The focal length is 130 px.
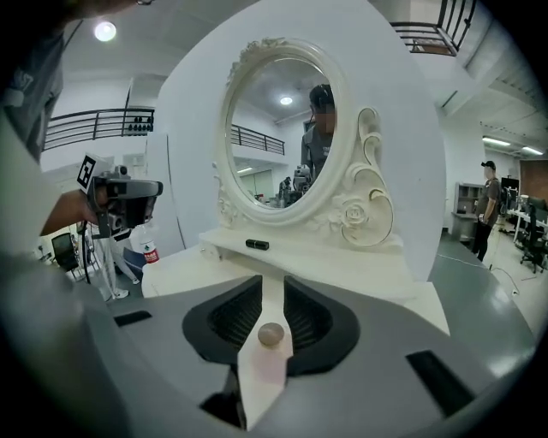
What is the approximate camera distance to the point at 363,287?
172mm

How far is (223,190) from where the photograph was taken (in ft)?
1.787

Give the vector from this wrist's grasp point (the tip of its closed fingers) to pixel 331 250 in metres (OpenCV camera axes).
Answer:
(0.150, 0.032, 0.198)

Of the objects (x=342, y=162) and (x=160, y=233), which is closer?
(x=342, y=162)

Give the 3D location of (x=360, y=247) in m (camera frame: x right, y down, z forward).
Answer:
(0.201, 0.073, 0.266)

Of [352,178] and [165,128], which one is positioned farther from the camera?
[165,128]

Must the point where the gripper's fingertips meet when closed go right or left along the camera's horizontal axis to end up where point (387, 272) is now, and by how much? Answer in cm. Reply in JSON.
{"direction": "right", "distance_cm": 22.3}

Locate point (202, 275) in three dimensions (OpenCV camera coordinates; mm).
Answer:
(-249, 207, 393)

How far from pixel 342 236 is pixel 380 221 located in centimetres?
9.4

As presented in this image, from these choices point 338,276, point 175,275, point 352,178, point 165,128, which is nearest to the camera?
point 338,276

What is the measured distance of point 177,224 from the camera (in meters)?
1.411

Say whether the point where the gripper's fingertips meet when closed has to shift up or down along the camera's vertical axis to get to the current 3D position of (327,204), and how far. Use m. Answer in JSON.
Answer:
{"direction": "up", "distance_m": 0.082}

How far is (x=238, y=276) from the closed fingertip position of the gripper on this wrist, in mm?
326

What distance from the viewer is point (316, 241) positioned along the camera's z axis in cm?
34.0

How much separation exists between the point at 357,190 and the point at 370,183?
0.030 metres

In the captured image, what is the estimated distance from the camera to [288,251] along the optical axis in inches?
13.10

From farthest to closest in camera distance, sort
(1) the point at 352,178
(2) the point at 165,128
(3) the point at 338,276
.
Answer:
(2) the point at 165,128, (1) the point at 352,178, (3) the point at 338,276

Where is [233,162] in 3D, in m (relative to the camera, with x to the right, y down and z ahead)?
(-0.178, -0.231, 0.524)

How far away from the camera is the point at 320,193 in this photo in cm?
29.5

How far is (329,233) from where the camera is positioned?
1.022ft

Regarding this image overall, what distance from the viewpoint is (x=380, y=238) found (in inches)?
9.23

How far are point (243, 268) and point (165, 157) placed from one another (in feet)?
5.562

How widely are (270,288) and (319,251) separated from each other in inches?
6.50

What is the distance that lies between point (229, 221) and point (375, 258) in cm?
54.5

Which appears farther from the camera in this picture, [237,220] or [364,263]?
[237,220]

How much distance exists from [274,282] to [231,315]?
1.021ft

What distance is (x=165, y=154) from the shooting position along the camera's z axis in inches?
47.56
